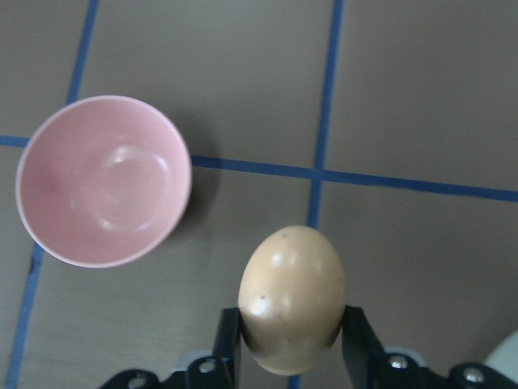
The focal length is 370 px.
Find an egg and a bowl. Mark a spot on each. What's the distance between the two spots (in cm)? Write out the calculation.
Egg: at (292, 289), depth ≈ 13.6 cm
Bowl: at (105, 170), depth ≈ 32.0 cm
Difference across the image ≈ 15.5 cm
Depth difference = 32.0 - 13.6 = 18.4 cm
Total distance = sqrt(difference across the image^2 + depth difference^2) = sqrt(15.5^2 + 18.4^2) = 24.1 cm
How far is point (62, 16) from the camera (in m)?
0.357
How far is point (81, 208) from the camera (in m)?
0.303
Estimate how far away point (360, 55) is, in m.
0.343
